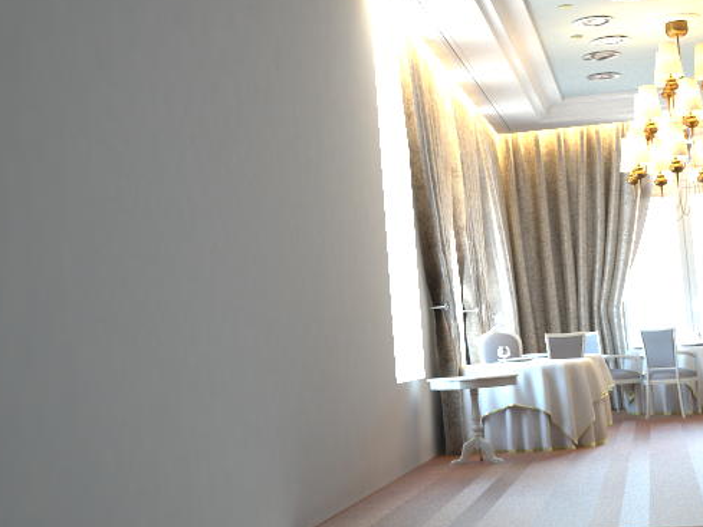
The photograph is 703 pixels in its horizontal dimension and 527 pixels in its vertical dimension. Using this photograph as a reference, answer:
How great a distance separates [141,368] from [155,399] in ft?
0.68

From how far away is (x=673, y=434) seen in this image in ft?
43.3

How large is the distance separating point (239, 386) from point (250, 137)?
149 centimetres

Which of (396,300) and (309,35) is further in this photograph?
(396,300)

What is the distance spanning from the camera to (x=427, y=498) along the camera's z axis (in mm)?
9069

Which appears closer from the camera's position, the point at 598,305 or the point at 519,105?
the point at 519,105

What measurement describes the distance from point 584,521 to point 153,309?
3.13 m

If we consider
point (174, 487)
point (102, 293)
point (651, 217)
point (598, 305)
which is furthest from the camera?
point (651, 217)

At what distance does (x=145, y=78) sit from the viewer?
581cm

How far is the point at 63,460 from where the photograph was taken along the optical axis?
4.74 metres

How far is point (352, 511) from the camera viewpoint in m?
8.62

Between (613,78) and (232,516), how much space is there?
1105 cm

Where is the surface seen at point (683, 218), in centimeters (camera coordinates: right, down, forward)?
(479, -65, 1841)

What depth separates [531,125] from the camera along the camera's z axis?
59.0 ft

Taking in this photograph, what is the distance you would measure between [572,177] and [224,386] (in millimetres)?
12739

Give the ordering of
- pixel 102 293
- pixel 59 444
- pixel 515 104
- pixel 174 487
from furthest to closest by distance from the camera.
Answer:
pixel 515 104
pixel 174 487
pixel 102 293
pixel 59 444

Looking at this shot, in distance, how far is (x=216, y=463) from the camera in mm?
6359

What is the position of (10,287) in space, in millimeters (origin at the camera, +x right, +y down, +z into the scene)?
(-1183, 84, 4434)

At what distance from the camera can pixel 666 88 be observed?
42.9 feet

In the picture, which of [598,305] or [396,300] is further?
[598,305]

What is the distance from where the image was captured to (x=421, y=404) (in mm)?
11997

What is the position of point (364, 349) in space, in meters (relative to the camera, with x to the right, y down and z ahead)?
(0.10, 0.66, 9.80)

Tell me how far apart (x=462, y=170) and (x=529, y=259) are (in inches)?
159
